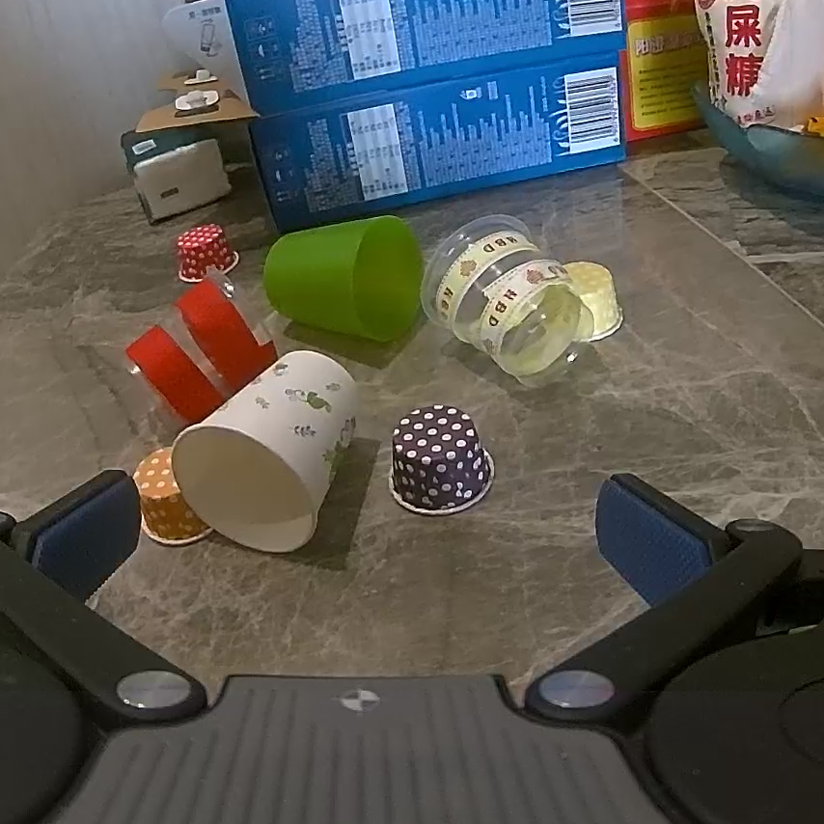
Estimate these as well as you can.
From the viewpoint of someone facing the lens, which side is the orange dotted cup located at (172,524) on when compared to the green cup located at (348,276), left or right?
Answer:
right
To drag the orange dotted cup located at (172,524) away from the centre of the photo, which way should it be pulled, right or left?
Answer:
left
